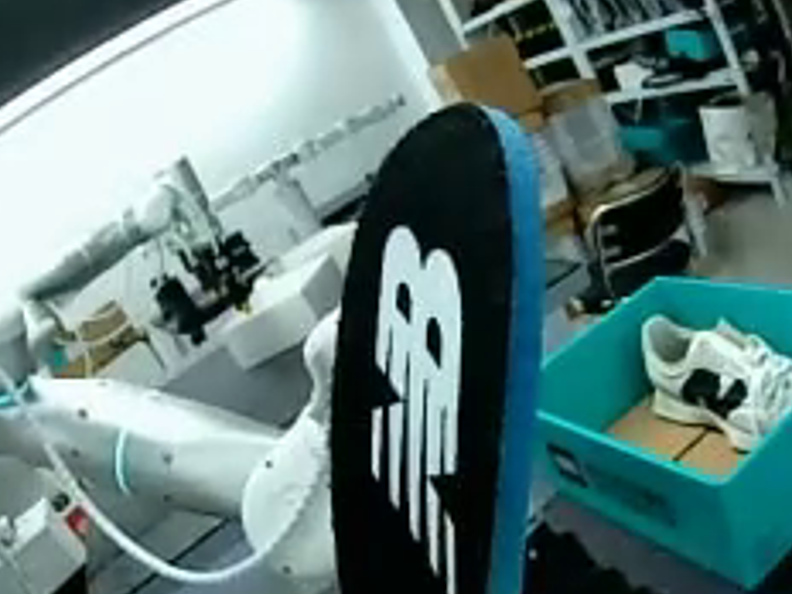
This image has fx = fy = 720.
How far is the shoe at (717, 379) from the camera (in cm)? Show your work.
Real size ≈ 11.9 cm
Edges: (699, 422), (738, 331)
Size in the image = √((738 − 699)² + (422 − 331)²) = 99 px
Distance from the camera = focal length × real size ÷ size in the image = 720 × 11.9 ÷ 99 = 86.5 cm
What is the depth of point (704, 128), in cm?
342.9
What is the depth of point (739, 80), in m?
3.071
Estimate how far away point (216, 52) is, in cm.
409.9
